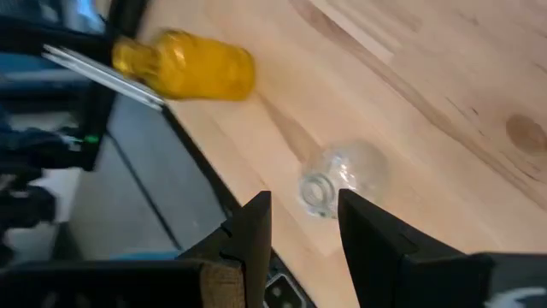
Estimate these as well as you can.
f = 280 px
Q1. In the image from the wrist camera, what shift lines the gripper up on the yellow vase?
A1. left by 9.1 centimeters, then up by 4.2 centimeters

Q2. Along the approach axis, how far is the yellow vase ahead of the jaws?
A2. 16.6 centimeters

